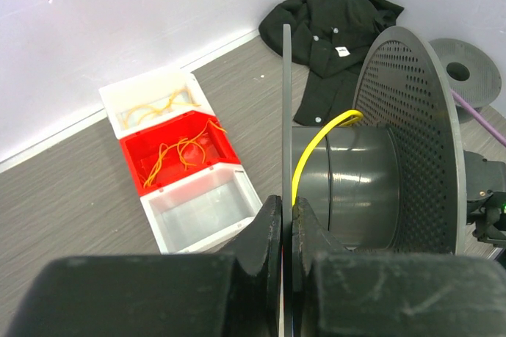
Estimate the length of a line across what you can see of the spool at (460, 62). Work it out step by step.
Physical size ≈ 19.0 cm
Opposite edges: (437, 39), (496, 98)
Size in the image = √((496 − 437)² + (98 − 39)²) = 83 px
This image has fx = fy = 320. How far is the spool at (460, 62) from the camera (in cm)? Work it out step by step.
Depth = focal length × physical size / size in the image = 320 × 19.0 / 83 = 73.3 cm
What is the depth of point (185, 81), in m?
0.666
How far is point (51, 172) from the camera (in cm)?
59.9
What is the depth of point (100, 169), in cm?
61.0
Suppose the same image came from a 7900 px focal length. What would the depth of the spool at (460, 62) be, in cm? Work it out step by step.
Depth = focal length × physical size / size in the image = 7900 × 19.0 / 83 = 1808.4 cm
